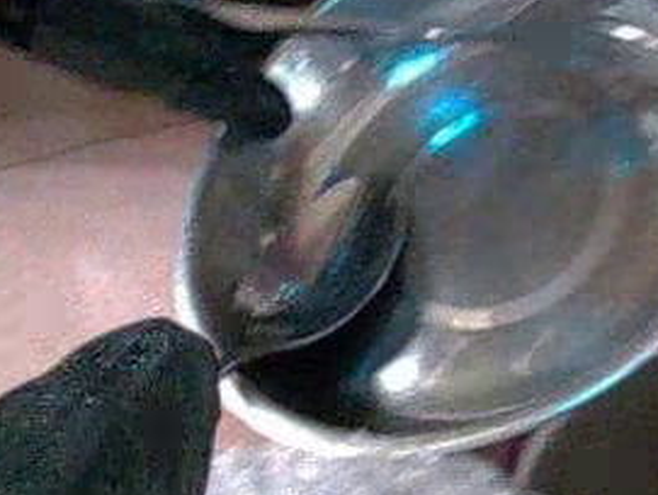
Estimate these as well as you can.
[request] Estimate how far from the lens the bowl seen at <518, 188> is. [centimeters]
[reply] 25.8 cm
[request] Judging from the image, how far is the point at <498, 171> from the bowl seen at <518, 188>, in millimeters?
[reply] 9 mm
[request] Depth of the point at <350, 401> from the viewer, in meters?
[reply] 0.234 m
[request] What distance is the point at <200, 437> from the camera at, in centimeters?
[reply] 9.7 cm
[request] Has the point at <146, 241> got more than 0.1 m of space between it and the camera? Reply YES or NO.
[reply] YES
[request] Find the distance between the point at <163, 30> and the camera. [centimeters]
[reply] 27.5 cm
